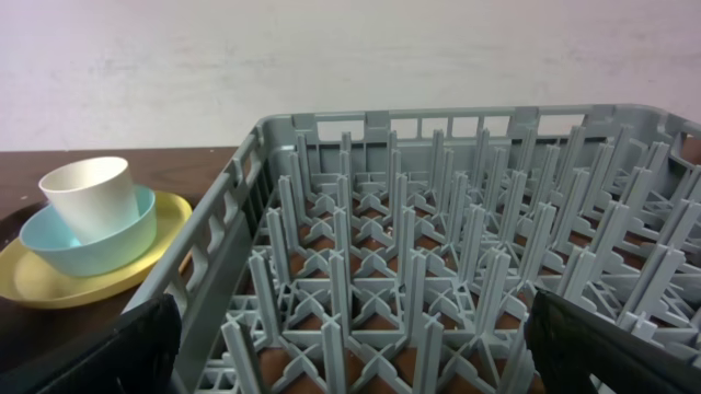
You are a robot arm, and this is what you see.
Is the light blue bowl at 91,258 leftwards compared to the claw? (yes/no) yes
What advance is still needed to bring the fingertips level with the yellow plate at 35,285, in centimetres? Something like 19.7 cm.
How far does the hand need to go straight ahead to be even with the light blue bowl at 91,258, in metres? Roughly 0.204 m.
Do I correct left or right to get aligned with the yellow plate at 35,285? Left, judging by the image.
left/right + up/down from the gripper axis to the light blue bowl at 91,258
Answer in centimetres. Shift 24.3 cm to the left and 12.1 cm down.
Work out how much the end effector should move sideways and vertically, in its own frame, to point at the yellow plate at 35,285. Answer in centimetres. The in-plane displacement from the gripper axis to the yellow plate at 35,285 amounts to 30.0 cm to the left and 14.7 cm down.
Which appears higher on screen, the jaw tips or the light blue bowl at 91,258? The light blue bowl at 91,258 is higher in the photo.
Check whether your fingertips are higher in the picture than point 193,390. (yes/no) Yes.
